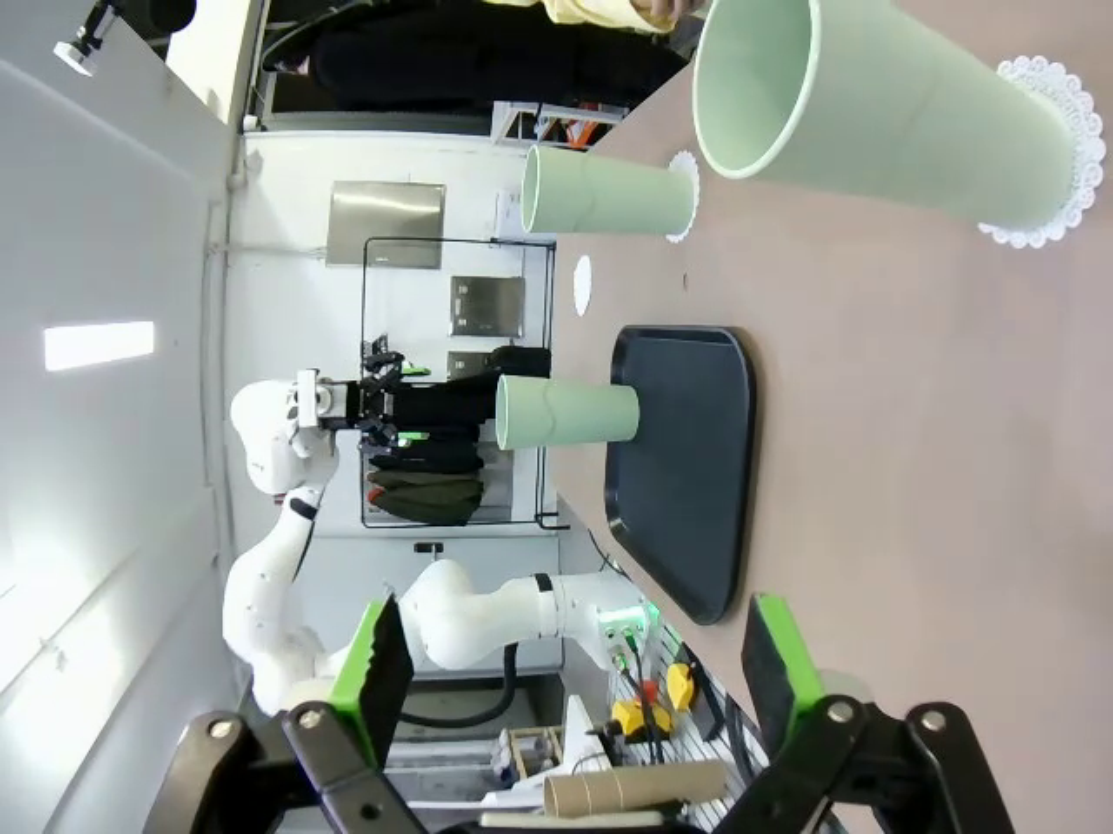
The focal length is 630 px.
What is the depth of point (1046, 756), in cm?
20.0
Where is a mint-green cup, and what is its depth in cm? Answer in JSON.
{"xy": [539, 412], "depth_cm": 68.8}
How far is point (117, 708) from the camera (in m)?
2.251
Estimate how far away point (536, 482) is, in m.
4.652
